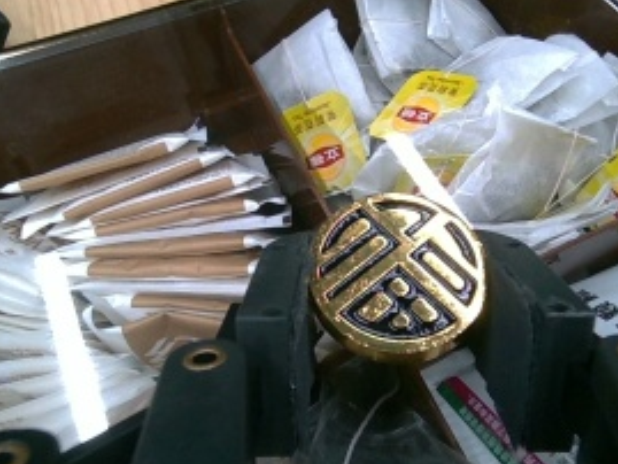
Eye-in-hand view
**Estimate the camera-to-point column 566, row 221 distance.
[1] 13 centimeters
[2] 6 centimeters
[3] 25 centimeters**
[1]

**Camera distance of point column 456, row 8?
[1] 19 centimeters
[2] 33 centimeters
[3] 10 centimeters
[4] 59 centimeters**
[1]

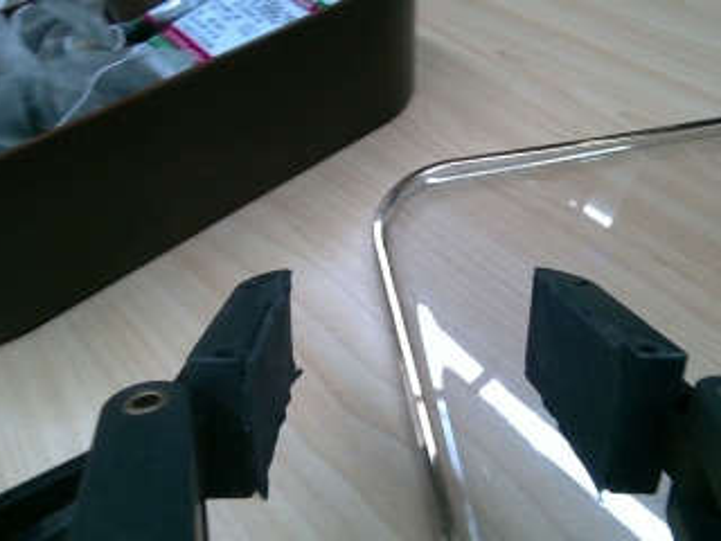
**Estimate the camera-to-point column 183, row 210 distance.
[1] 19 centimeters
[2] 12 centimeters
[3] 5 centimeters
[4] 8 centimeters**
[1]

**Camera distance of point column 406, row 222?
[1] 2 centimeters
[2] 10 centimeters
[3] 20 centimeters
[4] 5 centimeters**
[3]

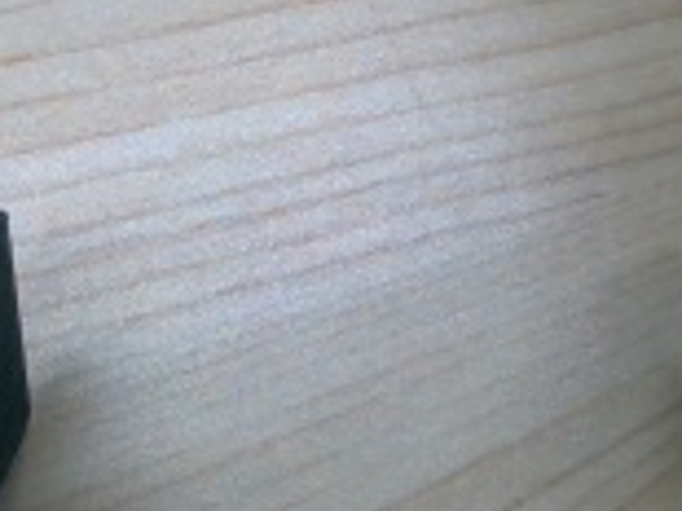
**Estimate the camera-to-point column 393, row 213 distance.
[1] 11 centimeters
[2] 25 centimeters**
[1]

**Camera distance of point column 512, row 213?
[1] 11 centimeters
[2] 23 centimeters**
[1]

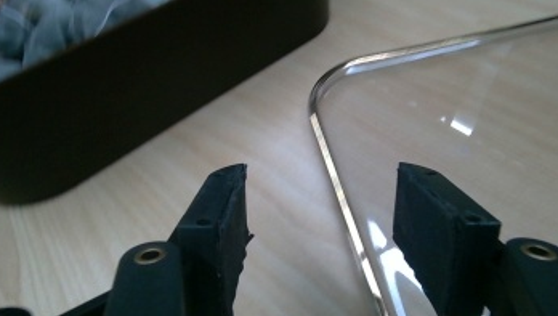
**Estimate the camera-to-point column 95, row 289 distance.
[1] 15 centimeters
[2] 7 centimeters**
[1]

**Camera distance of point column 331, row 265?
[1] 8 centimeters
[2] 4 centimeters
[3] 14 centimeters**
[3]

